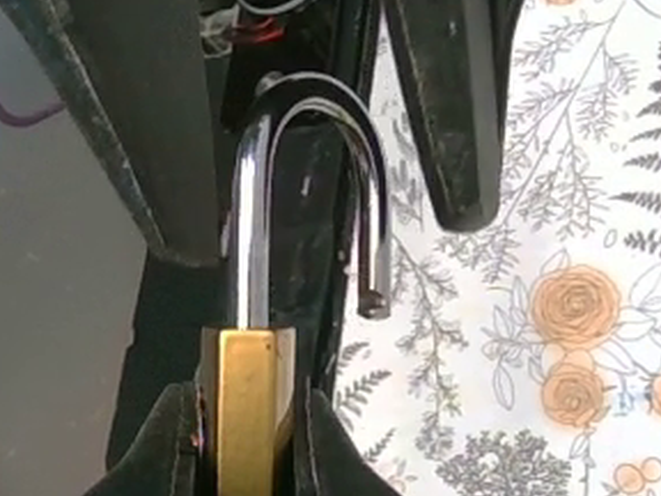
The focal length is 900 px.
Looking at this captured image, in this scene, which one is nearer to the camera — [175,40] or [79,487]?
[175,40]

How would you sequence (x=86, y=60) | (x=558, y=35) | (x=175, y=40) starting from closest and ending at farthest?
1. (x=86, y=60)
2. (x=175, y=40)
3. (x=558, y=35)

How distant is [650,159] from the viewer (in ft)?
1.414

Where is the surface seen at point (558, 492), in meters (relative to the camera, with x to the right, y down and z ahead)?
(0.098, 0.105, 0.391)

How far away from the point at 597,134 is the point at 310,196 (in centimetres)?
15.2

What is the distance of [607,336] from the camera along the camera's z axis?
0.408 metres

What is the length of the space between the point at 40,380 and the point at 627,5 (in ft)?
1.263

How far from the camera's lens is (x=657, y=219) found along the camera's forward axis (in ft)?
1.373

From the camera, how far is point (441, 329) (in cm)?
44.0

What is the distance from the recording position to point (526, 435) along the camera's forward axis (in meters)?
0.405

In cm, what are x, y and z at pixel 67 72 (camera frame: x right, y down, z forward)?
(-3.5, -2.3, 11.9)

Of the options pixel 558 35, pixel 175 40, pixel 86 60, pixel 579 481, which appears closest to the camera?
pixel 86 60

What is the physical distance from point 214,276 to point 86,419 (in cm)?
11.1

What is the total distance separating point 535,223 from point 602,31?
4.20 inches

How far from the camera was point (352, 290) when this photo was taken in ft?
1.533

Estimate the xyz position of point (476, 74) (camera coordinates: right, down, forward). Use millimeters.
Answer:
(17, -21, 110)

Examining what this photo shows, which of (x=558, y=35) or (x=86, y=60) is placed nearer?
(x=86, y=60)

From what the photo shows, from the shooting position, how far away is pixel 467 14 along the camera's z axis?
0.107m

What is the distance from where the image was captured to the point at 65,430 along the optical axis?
0.509 m

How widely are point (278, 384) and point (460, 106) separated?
0.040 meters

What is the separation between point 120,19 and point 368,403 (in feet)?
1.099

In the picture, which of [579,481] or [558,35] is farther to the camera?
[558,35]

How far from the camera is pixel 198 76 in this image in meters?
0.147
